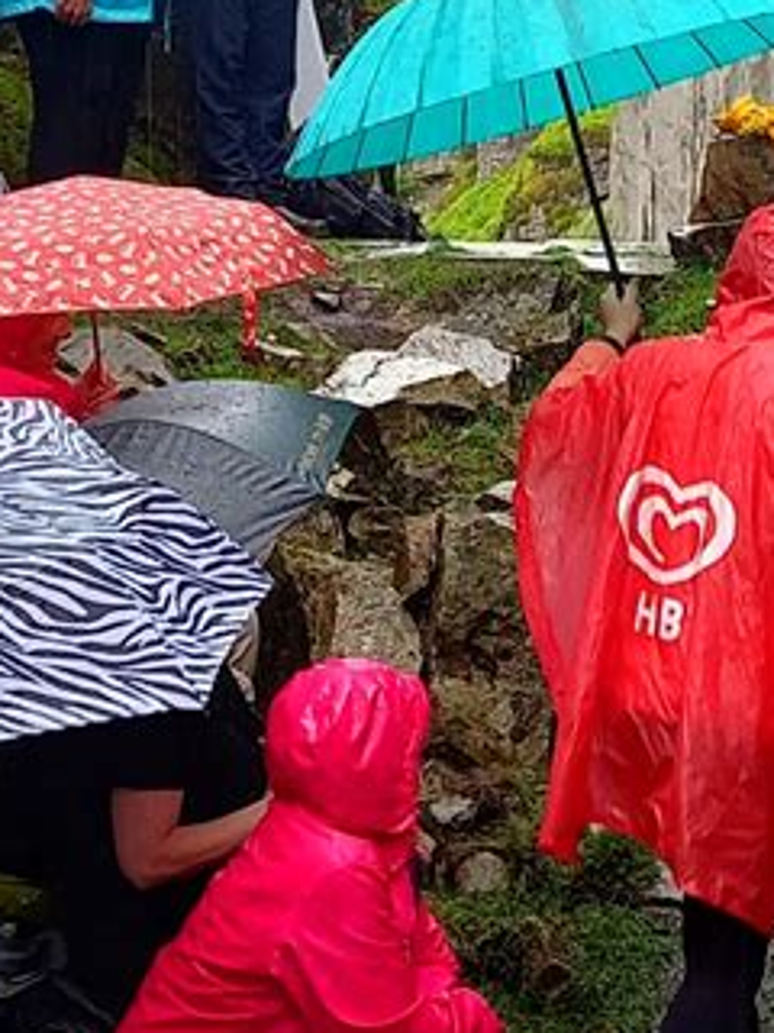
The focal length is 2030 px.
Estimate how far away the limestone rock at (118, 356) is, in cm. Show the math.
Opposite edges: (64, 343), (172, 377)
Physical span ≈ 39.0 cm
Apparent span = √((172 - 64)² + (377 - 343)²) = 113 px
Depth = focal length × physical span / apparent span = 2030 × 39.0 / 113 = 700.6 cm
